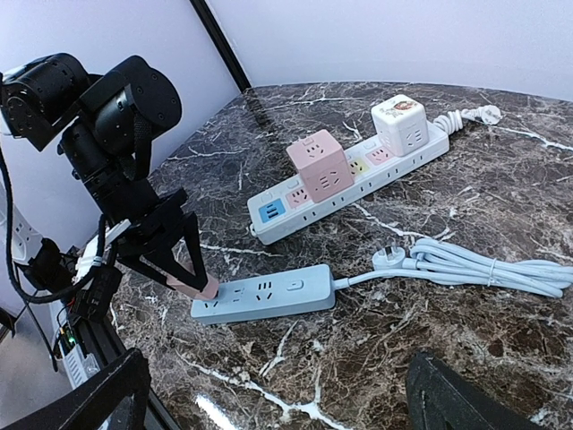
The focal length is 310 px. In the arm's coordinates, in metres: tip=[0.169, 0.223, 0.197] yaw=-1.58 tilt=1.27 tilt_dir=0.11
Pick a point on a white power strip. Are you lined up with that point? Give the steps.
White power strip: pixel (301, 290)
Spot straight below the gripper: (364, 424)
Error right in the image: about -0.043 m
Error up in the image: about 0.140 m
Image right, in the arm's axes = (cos(yaw), sin(yaw)) = (cos(-1.58), sin(-1.58)) = (-0.009, -1.000)
Image up, in the arm's axes = (-sin(yaw), cos(yaw)) = (1.000, -0.009)
Move = error right * image right + error up * image up = -0.043 * (-0.009, -1.000) + 0.140 * (1.000, -0.009) = (0.140, 0.042) m
New position = tip + move = (0.169, 0.223) + (0.140, 0.042) = (0.309, 0.265) m
Length of the move = sqrt(0.140^2 + 0.042^2) = 0.146 m
Lined up (within 0.02 m)? 0.146 >= 0.02, so no
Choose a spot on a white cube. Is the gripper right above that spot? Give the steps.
White cube: pixel (398, 116)
Spot straight below the gripper: (364, 424)
Error right in the image: about 0.117 m
Error up in the image: about 0.297 m
Image right, in the arm's axes = (cos(yaw), sin(yaw)) = (cos(-1.58), sin(-1.58)) = (-0.009, -1.000)
Image up, in the arm's axes = (-sin(yaw), cos(yaw)) = (1.000, -0.009)
Move = error right * image right + error up * image up = 0.117 * (-0.009, -1.000) + 0.297 * (1.000, -0.009) = (0.296, -0.120) m
New position = tip + move = (0.169, 0.223) + (0.296, -0.120) = (0.465, 0.103) m
Length of the move = sqrt(0.296^2 + (-0.120)^2) = 0.319 m
Lined up (within 0.02 m)? 0.319 >= 0.02, so no
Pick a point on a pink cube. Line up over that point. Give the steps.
Pink cube: pixel (317, 156)
Spot straight below the gripper: (364, 424)
Error right in the image: about 0.008 m (measured parallel to the ground, though from here the point appears left of the landing spot)
Error up in the image: about 0.271 m
Image right, in the arm's axes = (cos(yaw), sin(yaw)) = (cos(-1.58), sin(-1.58)) = (-0.009, -1.000)
Image up, in the arm's axes = (-sin(yaw), cos(yaw)) = (1.000, -0.009)
Move = error right * image right + error up * image up = 0.008 * (-0.009, -1.000) + 0.271 * (1.000, -0.009) = (0.271, -0.010) m
New position = tip + move = (0.169, 0.223) + (0.271, -0.010) = (0.440, 0.213) m
Length of the move = sqrt(0.271^2 + (-0.010)^2) = 0.271 m
Lined up to begin with (within 0.02 m)? 0.271 >= 0.02, so no
